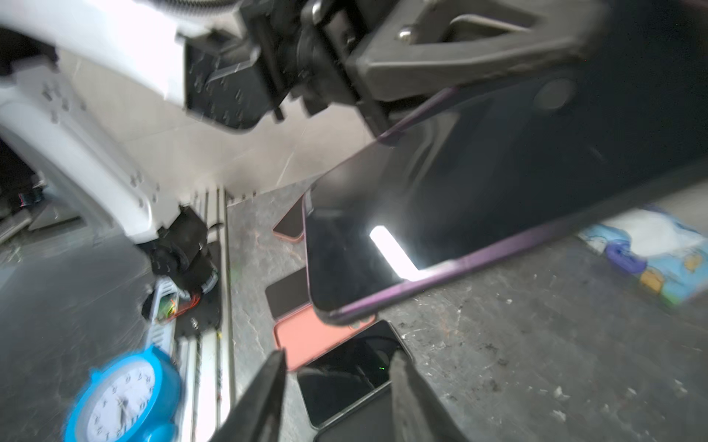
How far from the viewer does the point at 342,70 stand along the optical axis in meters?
0.138

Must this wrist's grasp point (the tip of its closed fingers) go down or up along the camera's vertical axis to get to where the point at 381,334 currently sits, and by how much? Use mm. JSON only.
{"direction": "down", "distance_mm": 101}

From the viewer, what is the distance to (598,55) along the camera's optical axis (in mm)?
82

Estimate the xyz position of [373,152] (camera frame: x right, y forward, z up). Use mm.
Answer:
(18, 127, 33)

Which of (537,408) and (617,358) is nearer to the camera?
(537,408)

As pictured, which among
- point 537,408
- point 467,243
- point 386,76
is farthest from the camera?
point 537,408

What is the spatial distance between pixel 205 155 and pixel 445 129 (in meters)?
0.676

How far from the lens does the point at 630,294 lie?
361mm

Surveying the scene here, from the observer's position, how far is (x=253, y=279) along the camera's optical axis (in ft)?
1.514

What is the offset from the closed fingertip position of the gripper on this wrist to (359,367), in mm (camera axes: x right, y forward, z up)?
(29, 235, -131)

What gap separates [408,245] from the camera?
9.0cm

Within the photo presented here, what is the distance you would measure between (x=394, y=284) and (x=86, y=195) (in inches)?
16.15

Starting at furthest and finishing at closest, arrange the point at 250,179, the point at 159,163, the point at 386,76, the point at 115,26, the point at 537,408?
the point at 250,179 → the point at 159,163 → the point at 537,408 → the point at 115,26 → the point at 386,76

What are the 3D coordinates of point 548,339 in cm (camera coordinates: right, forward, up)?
(28.2, 33.1, -14.9)

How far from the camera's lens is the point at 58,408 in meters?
0.339

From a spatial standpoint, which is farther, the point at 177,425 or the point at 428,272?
the point at 177,425

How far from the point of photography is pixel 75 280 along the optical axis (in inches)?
19.97

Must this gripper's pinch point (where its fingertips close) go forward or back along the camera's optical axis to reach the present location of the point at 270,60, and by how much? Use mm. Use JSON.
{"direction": "forward", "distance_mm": 95}

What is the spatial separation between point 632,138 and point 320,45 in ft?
0.409

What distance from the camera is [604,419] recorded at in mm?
270

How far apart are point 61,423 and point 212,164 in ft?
1.703

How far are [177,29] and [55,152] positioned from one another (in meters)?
0.206

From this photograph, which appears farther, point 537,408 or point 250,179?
point 250,179

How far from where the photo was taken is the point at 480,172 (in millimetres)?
86

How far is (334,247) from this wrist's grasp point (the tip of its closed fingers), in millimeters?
43

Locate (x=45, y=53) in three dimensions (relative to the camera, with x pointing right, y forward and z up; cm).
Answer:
(-29.4, 24.8, 15.9)

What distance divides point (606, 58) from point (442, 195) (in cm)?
6.3
